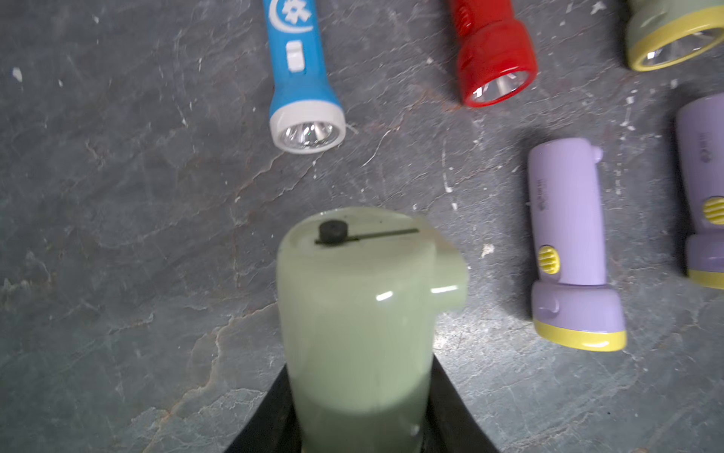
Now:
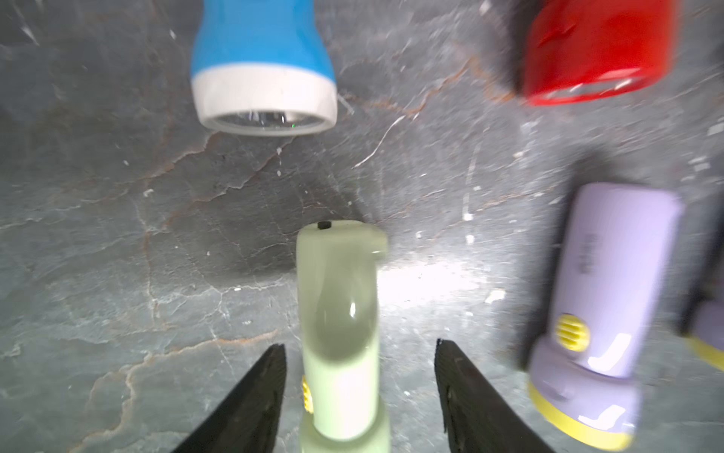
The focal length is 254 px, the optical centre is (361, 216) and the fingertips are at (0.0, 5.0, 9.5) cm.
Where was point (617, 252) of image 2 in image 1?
[557, 186]
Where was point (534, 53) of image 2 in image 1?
[460, 75]
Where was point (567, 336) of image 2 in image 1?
[545, 262]
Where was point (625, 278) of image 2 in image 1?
[568, 203]
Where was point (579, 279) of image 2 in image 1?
[540, 215]
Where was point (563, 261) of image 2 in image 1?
[532, 212]
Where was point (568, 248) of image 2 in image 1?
[532, 200]
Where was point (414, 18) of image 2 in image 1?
[387, 75]
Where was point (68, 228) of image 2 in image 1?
[191, 227]
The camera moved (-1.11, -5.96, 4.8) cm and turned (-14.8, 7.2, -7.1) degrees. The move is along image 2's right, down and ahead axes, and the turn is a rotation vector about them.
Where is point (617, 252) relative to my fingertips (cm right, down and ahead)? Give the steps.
In image 1: (557, 186)
Lens distortion: small
Corrected for the turn = (557, 186) rotated by (14.8, -7.2, 7.1) degrees = (525, 144)
Parallax in y = 144 - 252 = -108 px
Pixels from centre = 144 - 216 = -72 px
Depth = (focal length * move down - pixels from centre * move ahead) / parallax = (254 * (-5.96) - (-72) * 4.8) / (-108) = (-1513.84 - (-345.6)) / (-108) = -1168.24 / (-108) = 10.8 cm
Right of the camera = (x - centre x) * depth / focal length = (617 - 361) * 10.8 / 254 = 10.9 cm
Down from the camera = (y - centre y) * depth / focal length = (252 - 216) * 10.8 / 254 = 1.5 cm
From the fingertips = (right, down, depth) - fingertips = (10.9, 1.5, 10.8) - (0.0, 5.0, 9.5) = (10.9, -3.5, 1.3) cm
Is that point where the fingertips would close? no
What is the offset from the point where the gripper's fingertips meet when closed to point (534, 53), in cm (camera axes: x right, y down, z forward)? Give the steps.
In image 1: (460, 75)
Lens distortion: small
Corrected for the turn = (460, 75) rotated by (14.8, -7.2, 7.1) degrees = (463, -2)
Parallax in x = 463 - 534 = -71 px
Pixels from centre = 463 - 361 = 102 px
Depth = (focal length * move right - pixels from centre * move ahead) / parallax = (254 * (-1.11) - 102 * 4.8) / (-71) = (-281.94 - 489.6) / (-71) = -771.54 / (-71) = 10.9 cm
Right of the camera ~ 7.5 cm
Down from the camera ~ -6.6 cm
From the fingertips = (right, down, depth) - fingertips = (7.5, -6.6, 10.9) - (0.0, 5.0, 9.5) = (7.5, -11.6, 1.4) cm
Is that point where the fingertips would close? no
